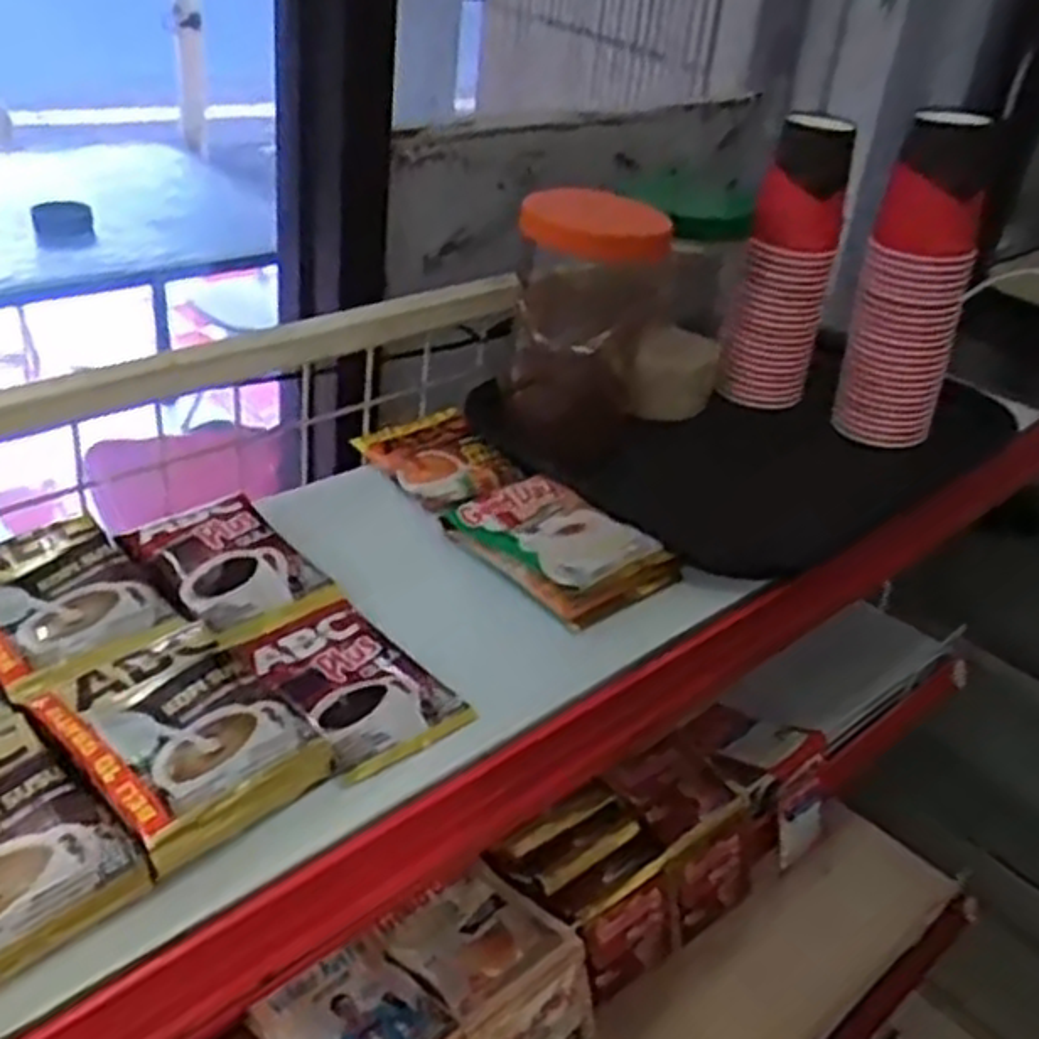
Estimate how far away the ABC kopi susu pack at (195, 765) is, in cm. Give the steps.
Endpoints: (120, 656), (254, 824)
Real span ≈ 8.9 cm
Apparent span = sqrt((254 - 120)^2 + (824 - 656)^2) = 215 px
Focal length ≈ 1050 px
Distance from the camera = focal length * real span / apparent span = 1050 * 8.9 / 215 = 43.5 cm
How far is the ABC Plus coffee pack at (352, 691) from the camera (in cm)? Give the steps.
Endpoints: (230, 649), (474, 717)
Real span ≈ 11.9 cm
Apparent span = sqrt((474 - 230)^2 + (717 - 649)^2) = 253 px
Distance from the camera = focal length * real span / apparent span = 1050 * 11.9 / 253 = 49.4 cm
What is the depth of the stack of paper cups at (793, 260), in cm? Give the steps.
Endpoints: (825, 114), (752, 408)
Real span ≈ 21.7 cm
Apparent span = sqrt((825 - 752)^2 + (408 - 114)^2) = 303 px
Distance from the camera = focal length * real span / apparent span = 1050 * 21.7 / 303 = 75.2 cm
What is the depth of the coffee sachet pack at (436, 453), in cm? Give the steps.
Endpoints: (352, 441), (522, 476)
Real span ≈ 11.3 cm
Apparent span = sqrt((522 - 352)^2 + (476 - 441)^2) = 174 px
Distance from the camera = focal length * real span / apparent span = 1050 * 11.3 / 174 = 68.2 cm
